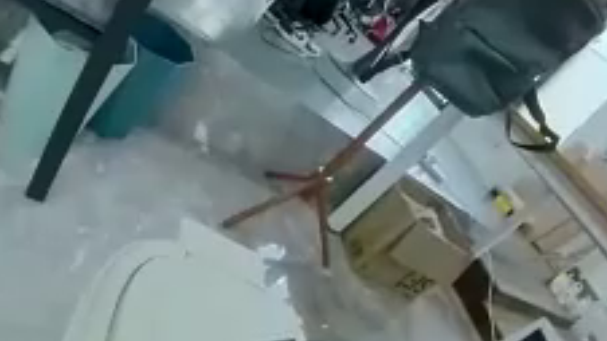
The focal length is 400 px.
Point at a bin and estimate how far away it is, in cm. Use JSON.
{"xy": [157, 73], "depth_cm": 89.9}
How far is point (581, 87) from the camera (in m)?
3.994
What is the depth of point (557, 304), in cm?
257.9
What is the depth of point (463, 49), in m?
0.863
